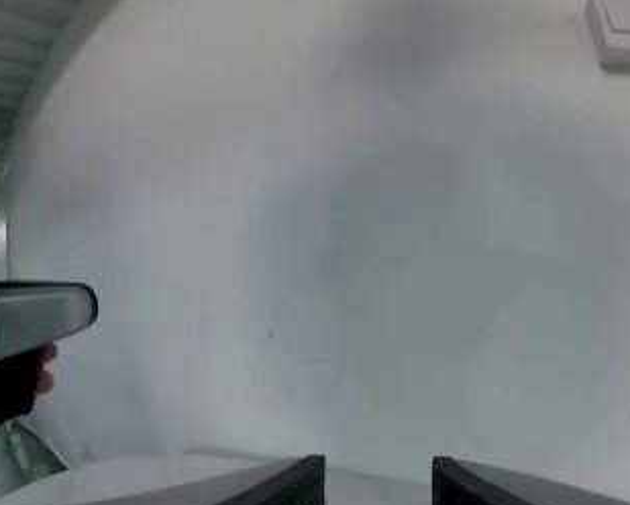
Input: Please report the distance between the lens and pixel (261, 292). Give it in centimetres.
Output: 48.4 centimetres.
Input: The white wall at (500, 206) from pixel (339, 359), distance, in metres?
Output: 0.285 metres.
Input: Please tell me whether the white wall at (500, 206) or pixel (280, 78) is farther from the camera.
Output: Pixel (280, 78).
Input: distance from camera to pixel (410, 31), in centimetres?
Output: 36.8 centimetres.
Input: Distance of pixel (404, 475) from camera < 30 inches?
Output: Yes.
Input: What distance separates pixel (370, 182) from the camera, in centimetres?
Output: 39.2 centimetres.
